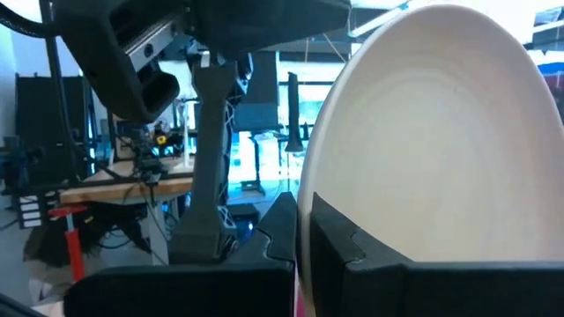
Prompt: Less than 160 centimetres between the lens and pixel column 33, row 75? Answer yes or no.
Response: No.

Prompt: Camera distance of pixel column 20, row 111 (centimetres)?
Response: 339.4 centimetres.

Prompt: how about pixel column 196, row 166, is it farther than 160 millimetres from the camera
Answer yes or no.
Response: Yes.

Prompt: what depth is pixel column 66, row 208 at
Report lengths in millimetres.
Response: 1418 millimetres.

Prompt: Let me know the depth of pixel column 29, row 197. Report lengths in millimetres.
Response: 1413 millimetres.

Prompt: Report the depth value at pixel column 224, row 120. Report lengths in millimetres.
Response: 394 millimetres.

